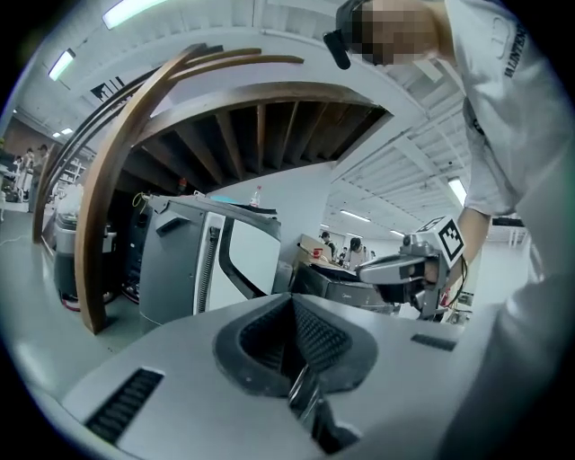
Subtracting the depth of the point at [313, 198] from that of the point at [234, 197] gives -0.3 meters.
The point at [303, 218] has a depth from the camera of 2.1 meters.
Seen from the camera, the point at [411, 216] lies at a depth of 3.3 meters.
